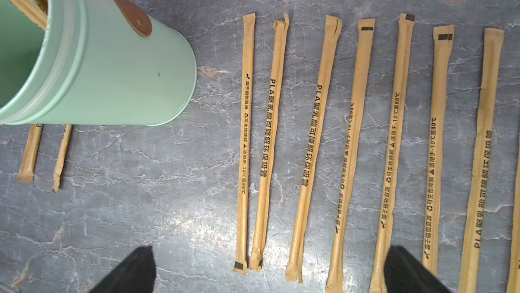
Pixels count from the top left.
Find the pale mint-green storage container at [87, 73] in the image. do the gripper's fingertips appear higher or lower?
lower
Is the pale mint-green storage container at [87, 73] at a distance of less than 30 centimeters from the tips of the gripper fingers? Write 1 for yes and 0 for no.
1
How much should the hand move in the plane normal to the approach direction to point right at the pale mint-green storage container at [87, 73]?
11.2 centimeters left / 3.3 centimeters up
